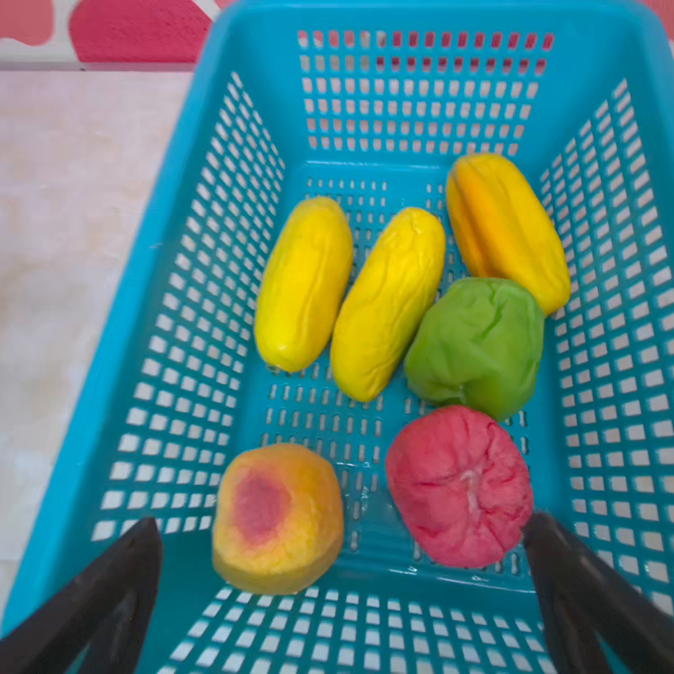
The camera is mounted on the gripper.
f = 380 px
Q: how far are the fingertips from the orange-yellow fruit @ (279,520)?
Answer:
about 7.1 centimeters
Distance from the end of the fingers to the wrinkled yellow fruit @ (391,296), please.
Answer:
about 15.0 centimeters
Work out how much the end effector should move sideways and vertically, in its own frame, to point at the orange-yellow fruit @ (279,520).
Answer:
2.6 centimeters to the left, 5.0 centimeters down
